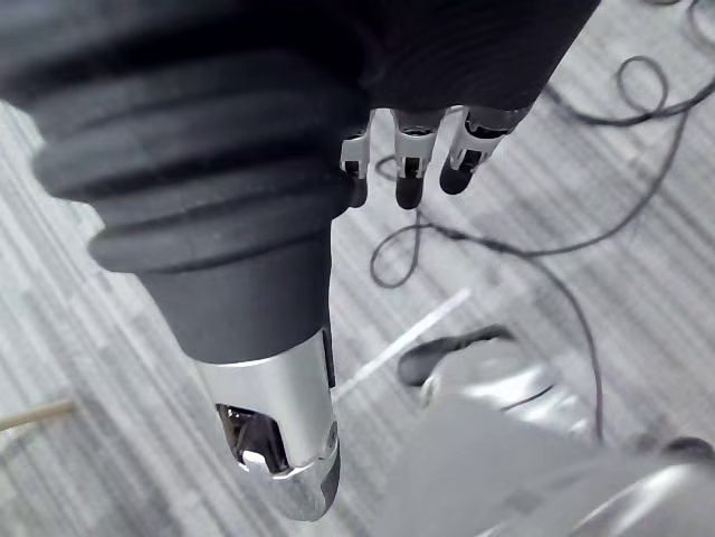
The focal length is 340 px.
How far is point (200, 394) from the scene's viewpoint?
66.3 centimetres

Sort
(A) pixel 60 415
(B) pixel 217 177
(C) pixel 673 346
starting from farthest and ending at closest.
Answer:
(A) pixel 60 415
(C) pixel 673 346
(B) pixel 217 177

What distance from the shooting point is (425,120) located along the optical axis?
0.125 meters

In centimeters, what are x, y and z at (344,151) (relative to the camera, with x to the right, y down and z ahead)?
(-0.2, -5.3, 13.8)

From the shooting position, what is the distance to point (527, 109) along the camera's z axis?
9.9 centimetres

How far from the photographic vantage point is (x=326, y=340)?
0.066 m

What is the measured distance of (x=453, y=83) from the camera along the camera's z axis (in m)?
0.069

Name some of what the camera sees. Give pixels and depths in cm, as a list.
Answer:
- striped grey floor (134,370): 70.1 cm

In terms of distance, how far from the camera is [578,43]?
1.838 feet

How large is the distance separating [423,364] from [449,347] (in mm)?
51

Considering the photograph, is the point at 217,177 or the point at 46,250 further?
the point at 46,250

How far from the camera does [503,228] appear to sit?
0.561 m

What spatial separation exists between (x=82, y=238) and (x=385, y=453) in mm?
801

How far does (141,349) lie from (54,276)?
0.301 m

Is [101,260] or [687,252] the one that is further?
[687,252]

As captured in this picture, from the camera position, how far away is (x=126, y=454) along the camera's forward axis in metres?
0.686

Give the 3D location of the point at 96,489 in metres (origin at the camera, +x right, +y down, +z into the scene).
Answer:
(-0.526, 0.436, 0.694)

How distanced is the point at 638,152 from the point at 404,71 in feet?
2.183
